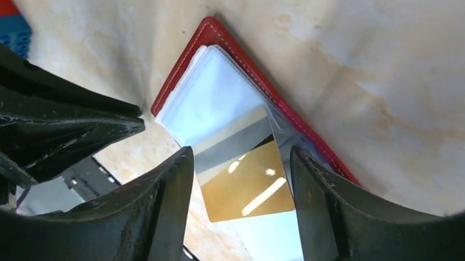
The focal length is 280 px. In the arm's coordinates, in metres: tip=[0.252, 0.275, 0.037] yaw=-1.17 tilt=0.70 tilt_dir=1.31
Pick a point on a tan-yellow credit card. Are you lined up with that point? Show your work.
Tan-yellow credit card: pixel (242, 180)
Going straight down, the gripper lands at: (251, 143)
Offset right in the picture: about -0.003 m
Offset up in the picture: about -0.025 m
Picture right, in the arm's axes = (cos(yaw), sin(yaw)) = (cos(-1.17), sin(-1.17)) = (0.390, -0.921)
Picture up, in the arm's axes = (-sin(yaw), cos(yaw)) = (0.921, 0.390)
Move = offset right * picture right + offset up * picture up = -0.003 * (0.390, -0.921) + (-0.025) * (0.921, 0.390) = (-0.024, -0.007) m
Goal = tip + move = (0.252, 0.275) + (-0.024, -0.007) = (0.228, 0.268) m
Length of the move = sqrt((-0.024)^2 + (-0.007)^2) = 0.025 m
Lined up (within 0.02 m)? 0.025 >= 0.02, so no
